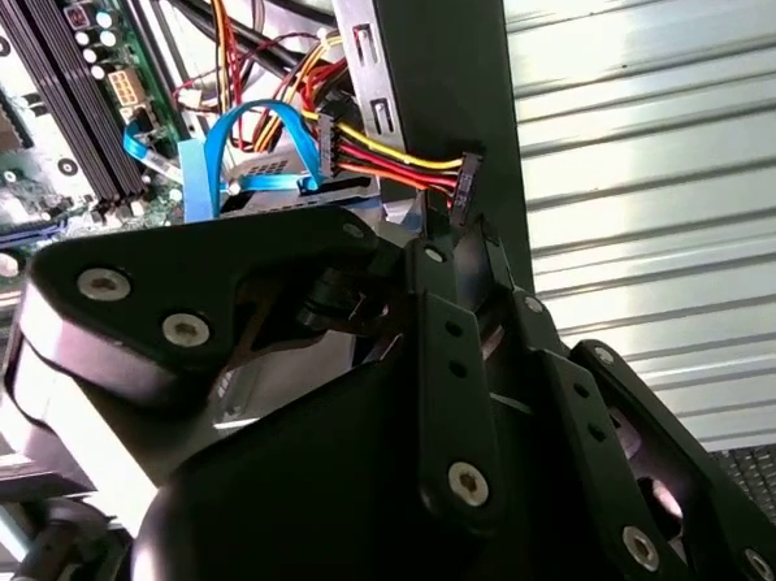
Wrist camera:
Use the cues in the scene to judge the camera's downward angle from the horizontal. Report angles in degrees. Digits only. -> 57
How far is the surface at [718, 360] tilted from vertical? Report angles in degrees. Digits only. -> 90
